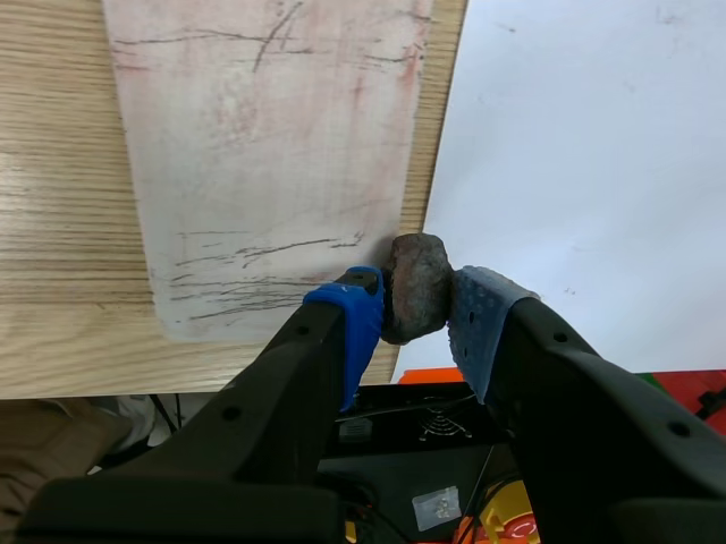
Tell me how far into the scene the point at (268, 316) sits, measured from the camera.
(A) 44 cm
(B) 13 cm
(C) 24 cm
B

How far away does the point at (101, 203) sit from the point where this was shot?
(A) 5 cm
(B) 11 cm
B

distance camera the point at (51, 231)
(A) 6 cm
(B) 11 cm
B

